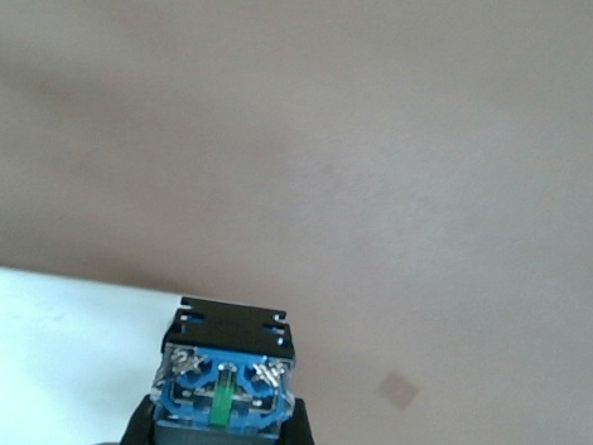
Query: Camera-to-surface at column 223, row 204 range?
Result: Roughly 0.421 metres.
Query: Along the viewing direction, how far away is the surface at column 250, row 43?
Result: Roughly 0.424 metres.
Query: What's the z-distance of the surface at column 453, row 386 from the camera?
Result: Roughly 0.423 metres.
